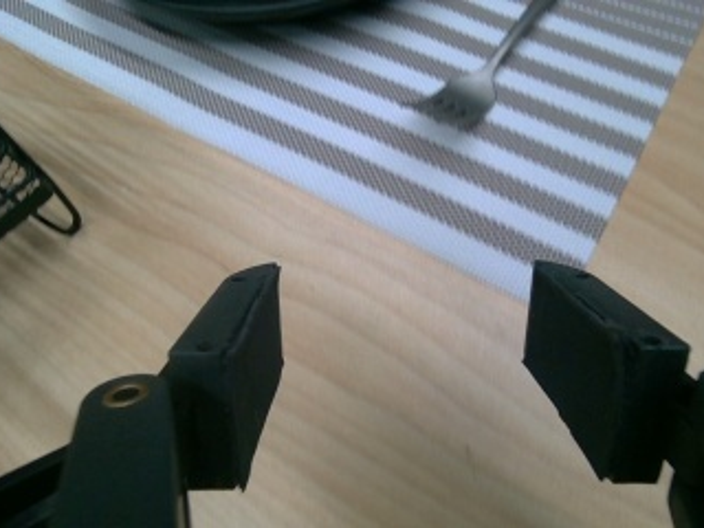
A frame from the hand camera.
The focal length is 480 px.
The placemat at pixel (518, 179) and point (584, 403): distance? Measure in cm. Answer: around 13.0 centimetres
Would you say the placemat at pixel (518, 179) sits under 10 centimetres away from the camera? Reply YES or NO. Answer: NO
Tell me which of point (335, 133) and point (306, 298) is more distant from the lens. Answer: point (335, 133)
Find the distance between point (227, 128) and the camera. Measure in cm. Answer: around 21.2 centimetres
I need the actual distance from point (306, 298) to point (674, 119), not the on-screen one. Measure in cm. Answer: around 17.5 centimetres
